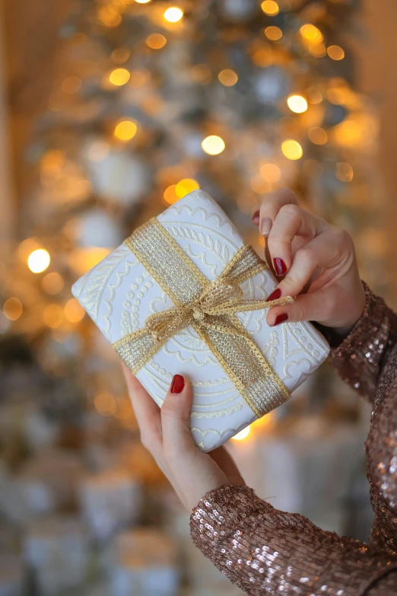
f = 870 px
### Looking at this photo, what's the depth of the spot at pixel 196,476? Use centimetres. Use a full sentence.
Measured from the camera, the spot at pixel 196,476 is 63.3 centimetres away.

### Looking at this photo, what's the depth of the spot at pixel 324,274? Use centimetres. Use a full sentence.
Measured from the camera, the spot at pixel 324,274 is 66.5 centimetres away.

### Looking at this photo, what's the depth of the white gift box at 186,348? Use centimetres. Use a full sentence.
Measured from the camera, the white gift box at 186,348 is 65.9 centimetres away.

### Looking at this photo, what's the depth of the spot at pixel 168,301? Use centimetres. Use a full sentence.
Measured from the camera, the spot at pixel 168,301 is 66.3 centimetres away.

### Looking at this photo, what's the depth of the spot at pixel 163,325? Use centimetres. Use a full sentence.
Measured from the camera, the spot at pixel 163,325 is 64.7 centimetres away.

